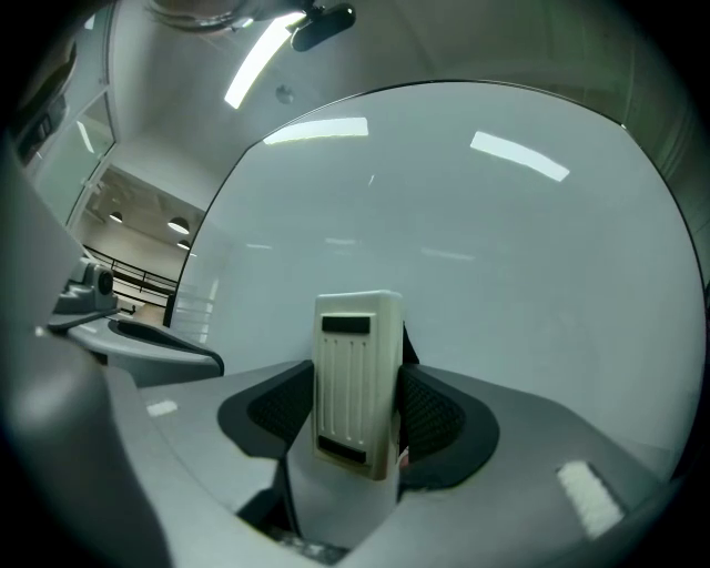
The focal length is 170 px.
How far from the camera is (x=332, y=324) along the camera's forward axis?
3.94 inches

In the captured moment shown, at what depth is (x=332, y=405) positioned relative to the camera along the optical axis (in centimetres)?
9.1

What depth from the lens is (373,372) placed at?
0.287 feet

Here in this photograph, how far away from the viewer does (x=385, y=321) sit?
0.096m
